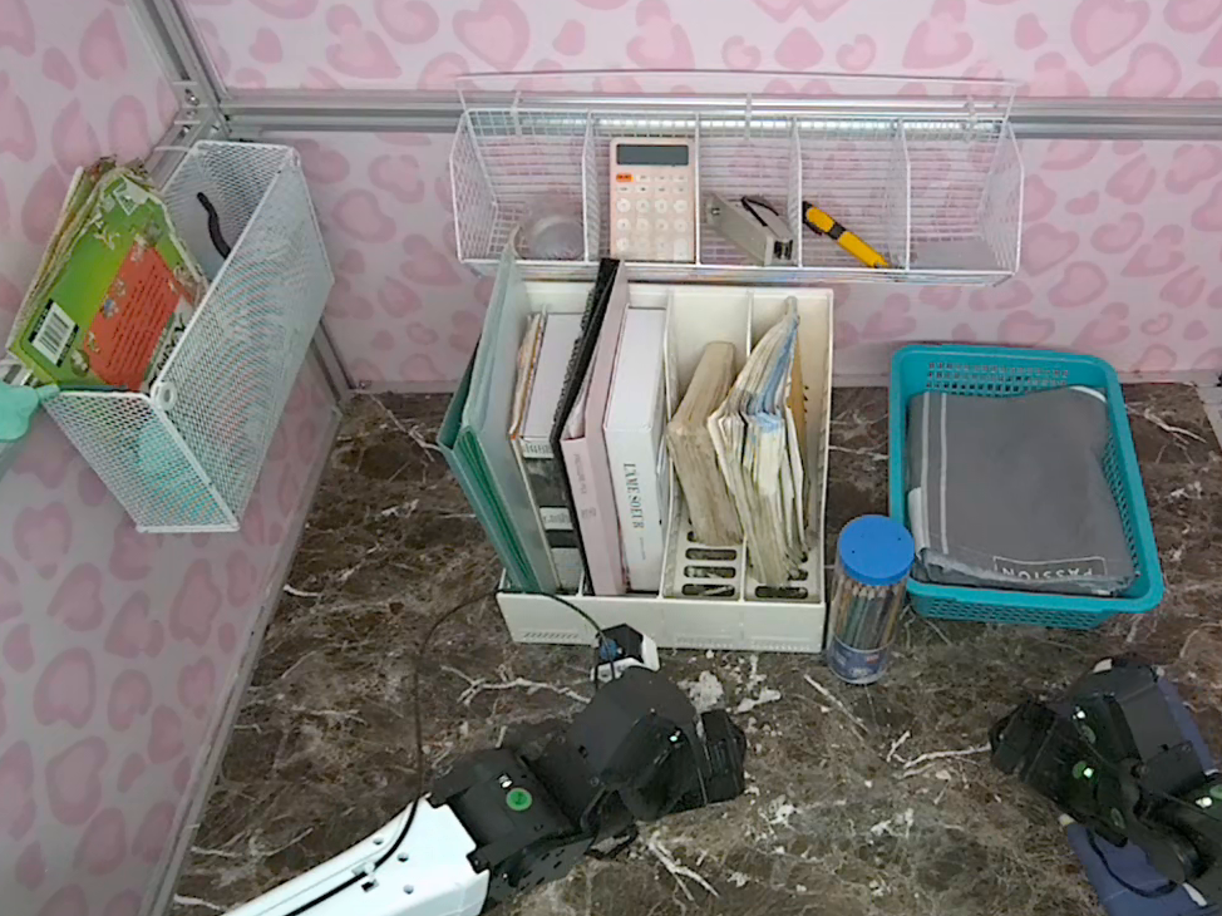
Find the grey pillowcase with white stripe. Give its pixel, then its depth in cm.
(1008, 487), 101.2 cm
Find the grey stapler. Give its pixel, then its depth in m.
(748, 220), 1.011 m
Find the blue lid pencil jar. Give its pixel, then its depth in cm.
(873, 560), 81.2 cm
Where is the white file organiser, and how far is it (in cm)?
(681, 433), 92.6 cm
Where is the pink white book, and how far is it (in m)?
(610, 444), 0.844 m
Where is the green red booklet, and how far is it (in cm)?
(118, 274), 74.6 cm
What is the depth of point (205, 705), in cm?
98.5
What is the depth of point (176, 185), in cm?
87.0
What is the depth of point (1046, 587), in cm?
96.4
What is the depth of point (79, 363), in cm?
71.7
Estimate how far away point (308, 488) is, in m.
1.185
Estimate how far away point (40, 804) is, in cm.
75.7
